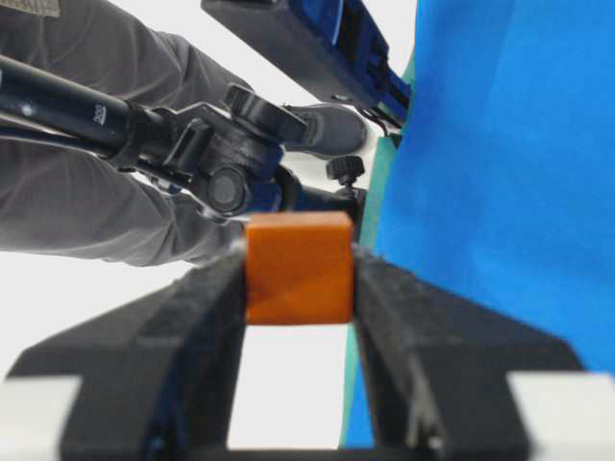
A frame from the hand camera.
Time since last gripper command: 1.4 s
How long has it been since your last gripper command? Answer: It has been 1.4 s since my last gripper command.
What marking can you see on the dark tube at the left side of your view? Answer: There is a small pale marking on the dark tube.
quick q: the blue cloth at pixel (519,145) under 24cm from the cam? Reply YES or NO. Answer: NO
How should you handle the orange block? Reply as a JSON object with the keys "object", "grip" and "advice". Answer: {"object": "orange block", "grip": "opposite flat sides", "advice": "Hold it steadily and lower it gently onto a flat surface before letting go."}
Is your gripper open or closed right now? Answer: Closed around an object
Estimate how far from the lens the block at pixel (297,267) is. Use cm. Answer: approx. 14.5cm
